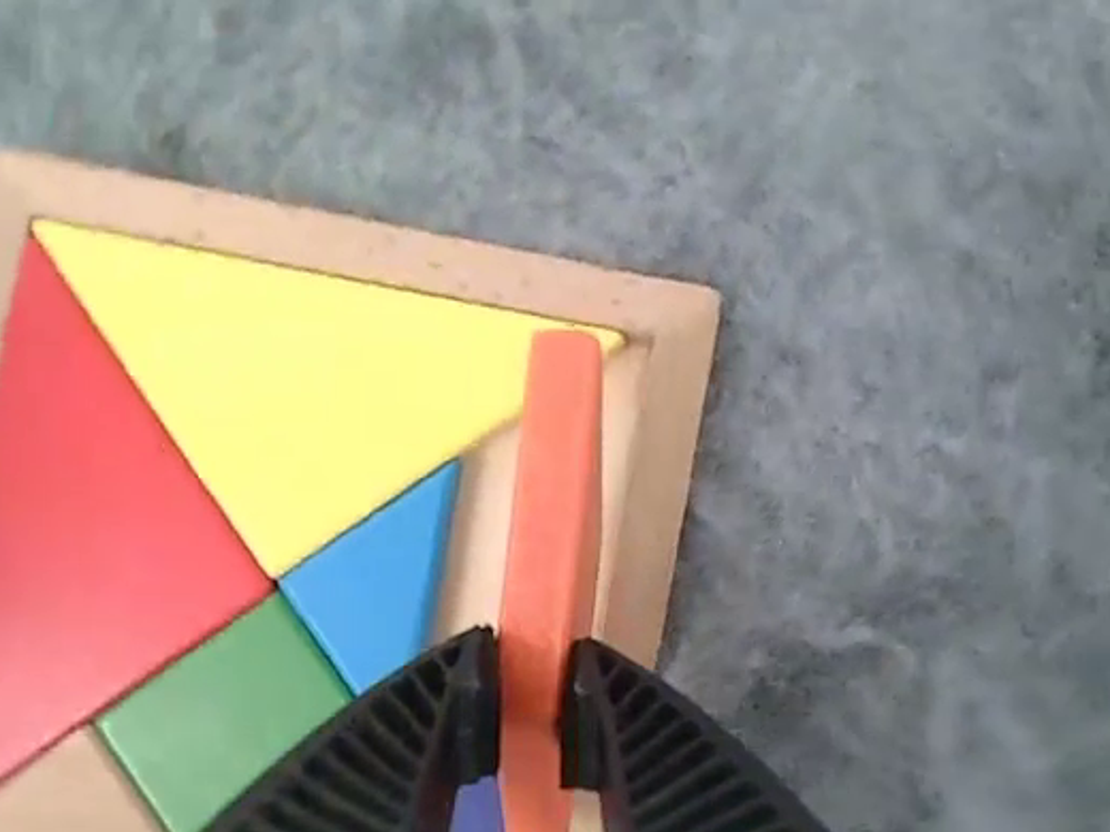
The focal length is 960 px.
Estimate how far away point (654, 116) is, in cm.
16.9
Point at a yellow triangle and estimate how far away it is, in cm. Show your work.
Pixel: (319, 374)
Edge pixels: (247, 542), (301, 272)
Apparent size = √((301 − 247)² + (542 − 272)²) = 275 px
Actual size ≈ 4.4 cm
Distance from the camera = focal length × actual size ÷ apparent size = 960 × 4.4 ÷ 275 = 15.4 cm
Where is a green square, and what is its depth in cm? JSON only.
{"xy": [223, 715], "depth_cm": 15.0}
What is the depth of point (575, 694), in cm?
11.8
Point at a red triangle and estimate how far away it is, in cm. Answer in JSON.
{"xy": [52, 555], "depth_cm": 15.1}
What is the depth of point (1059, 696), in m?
0.17
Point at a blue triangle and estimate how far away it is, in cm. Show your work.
Pixel: (387, 577)
Edge pixels: (365, 522), (432, 620)
Apparent size = √((432 − 365)² + (620 − 522)²) = 119 px
Actual size ≈ 1.9 cm
Distance from the camera = focal length × actual size ÷ apparent size = 960 × 1.9 ÷ 119 = 15.3 cm
